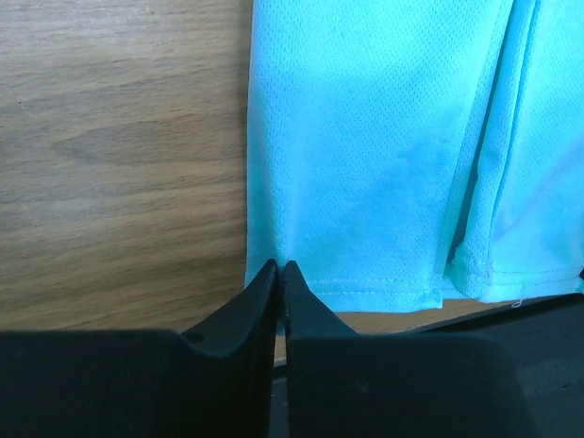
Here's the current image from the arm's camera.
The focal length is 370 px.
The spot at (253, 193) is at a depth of 6 inches.
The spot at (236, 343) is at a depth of 3 inches.
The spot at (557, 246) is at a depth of 7 inches.
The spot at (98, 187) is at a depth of 5 inches.
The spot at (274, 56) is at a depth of 5 inches.
